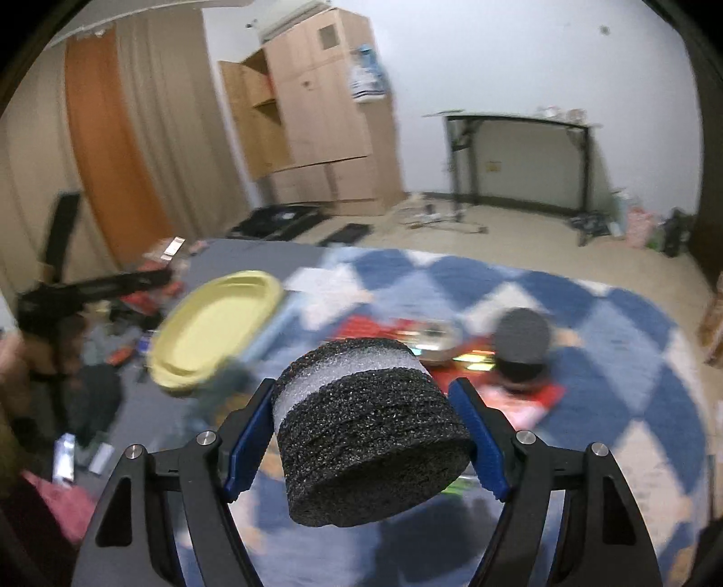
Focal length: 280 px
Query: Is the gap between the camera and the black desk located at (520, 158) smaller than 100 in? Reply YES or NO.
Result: YES.
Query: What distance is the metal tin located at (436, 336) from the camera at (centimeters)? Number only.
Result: 26.1
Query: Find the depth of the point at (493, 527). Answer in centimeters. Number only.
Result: 15.6
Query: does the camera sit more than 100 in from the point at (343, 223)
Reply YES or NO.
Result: NO.
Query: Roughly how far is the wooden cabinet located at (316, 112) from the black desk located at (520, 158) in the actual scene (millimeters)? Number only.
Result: 1419
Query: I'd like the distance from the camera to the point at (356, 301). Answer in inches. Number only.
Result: 17.5
